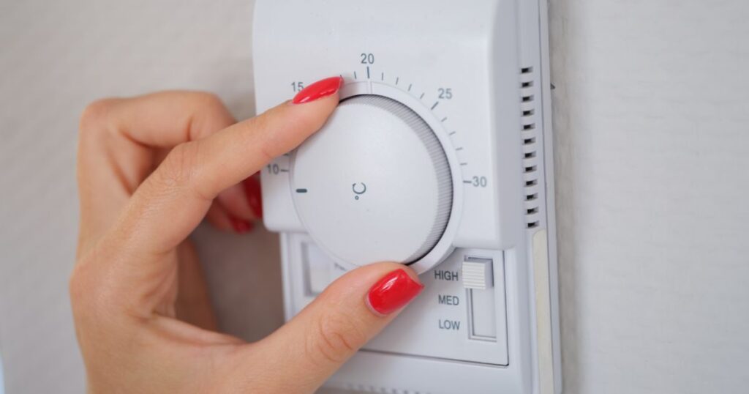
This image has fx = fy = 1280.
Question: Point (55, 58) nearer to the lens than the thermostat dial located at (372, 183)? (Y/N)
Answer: N

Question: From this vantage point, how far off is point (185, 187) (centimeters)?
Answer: about 37.2 cm

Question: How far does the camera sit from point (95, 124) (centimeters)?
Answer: about 41.5 cm

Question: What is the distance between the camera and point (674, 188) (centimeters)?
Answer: about 36.0 cm

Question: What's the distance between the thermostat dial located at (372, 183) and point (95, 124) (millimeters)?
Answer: about 112 mm

